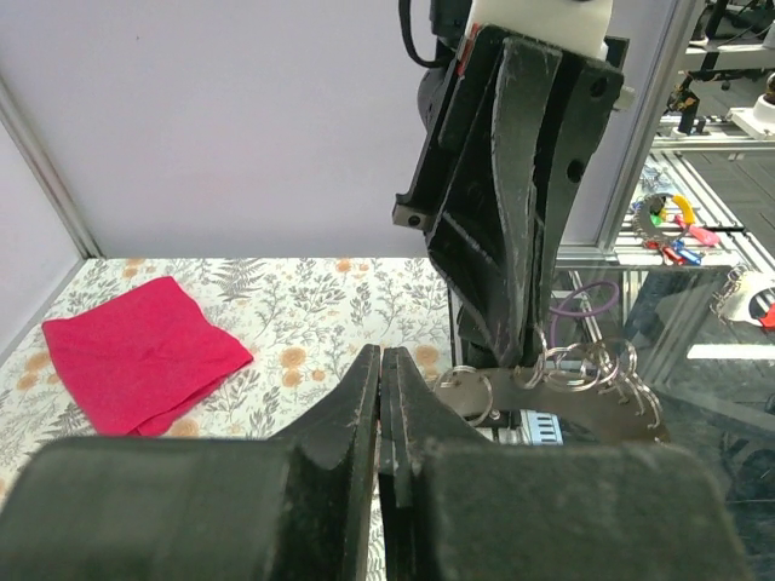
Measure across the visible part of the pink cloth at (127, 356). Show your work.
Physical span ≈ 22.3 cm
Edge pixels: (75, 400), (194, 303)
Span in pixels = sqrt((194 - 75)^2 + (400 - 303)^2) = 154 px
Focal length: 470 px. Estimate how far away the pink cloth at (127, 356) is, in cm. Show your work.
Distance = focal length * physical span / span in pixels = 470 * 22.3 / 154 = 68.1 cm
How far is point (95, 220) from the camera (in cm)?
92.6
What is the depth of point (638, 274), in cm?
84.5
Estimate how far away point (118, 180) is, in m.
0.863
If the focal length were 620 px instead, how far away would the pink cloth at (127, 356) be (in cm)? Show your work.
Distance = focal length * physical span / span in pixels = 620 * 22.3 / 154 = 89.8 cm
